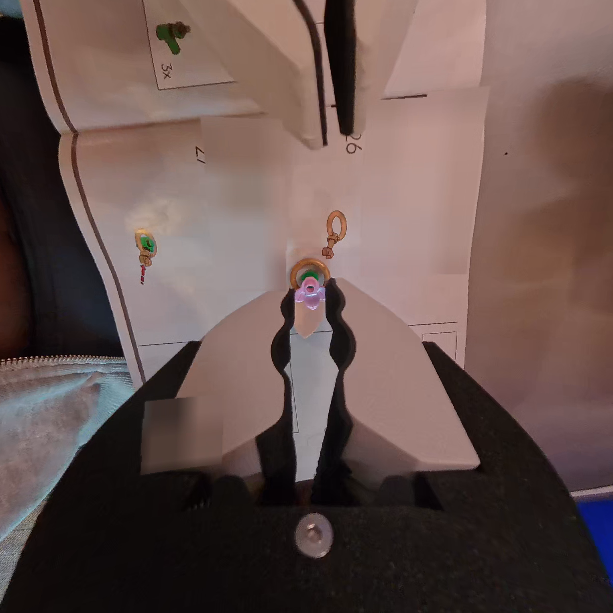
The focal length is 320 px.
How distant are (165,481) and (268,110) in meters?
0.08

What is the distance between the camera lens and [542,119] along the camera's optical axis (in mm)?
133

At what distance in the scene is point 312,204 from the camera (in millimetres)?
147

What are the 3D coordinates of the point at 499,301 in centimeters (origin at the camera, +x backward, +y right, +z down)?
(-15.6, 9.5, -0.2)

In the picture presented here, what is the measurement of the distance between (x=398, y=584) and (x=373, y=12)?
0.10 metres

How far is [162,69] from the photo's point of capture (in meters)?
0.14

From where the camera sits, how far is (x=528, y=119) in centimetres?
13.4

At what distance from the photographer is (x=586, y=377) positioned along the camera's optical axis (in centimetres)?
16.4

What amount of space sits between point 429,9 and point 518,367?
16.4 centimetres

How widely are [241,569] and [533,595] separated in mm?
40

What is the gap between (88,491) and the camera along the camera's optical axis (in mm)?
59

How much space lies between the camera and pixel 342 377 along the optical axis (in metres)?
0.08

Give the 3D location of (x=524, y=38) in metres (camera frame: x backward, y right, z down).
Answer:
(-0.126, 0.086, -0.105)

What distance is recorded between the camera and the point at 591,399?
16.7 cm

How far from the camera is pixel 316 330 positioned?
16.5 cm

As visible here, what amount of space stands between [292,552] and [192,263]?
13.4cm

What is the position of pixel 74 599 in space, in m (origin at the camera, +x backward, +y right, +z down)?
(-0.043, -0.031, 0.039)
